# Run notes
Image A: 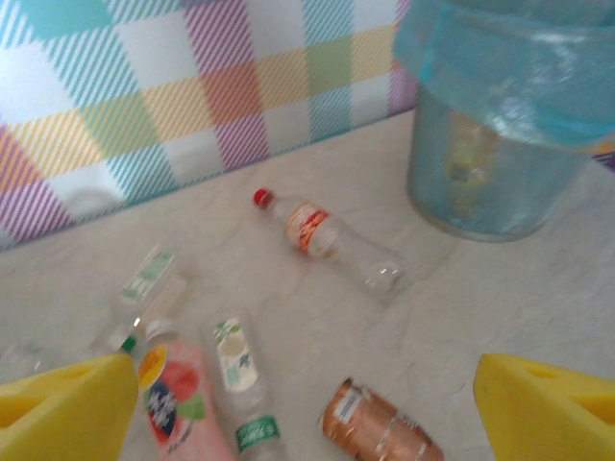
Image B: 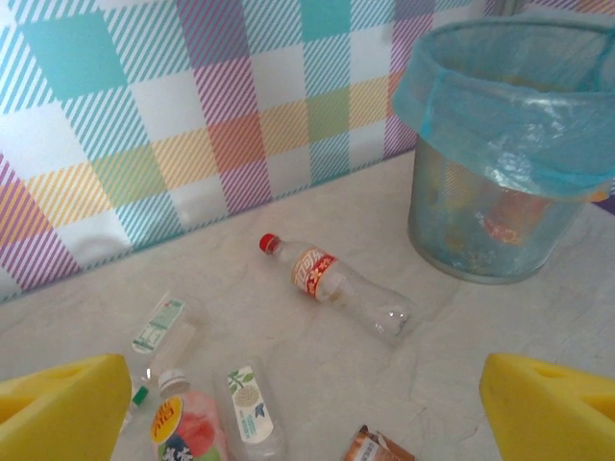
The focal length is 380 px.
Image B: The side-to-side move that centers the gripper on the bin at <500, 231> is 246 mm to the right.
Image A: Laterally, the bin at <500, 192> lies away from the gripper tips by 242 mm to the right.
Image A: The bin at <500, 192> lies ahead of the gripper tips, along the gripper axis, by 362 mm.
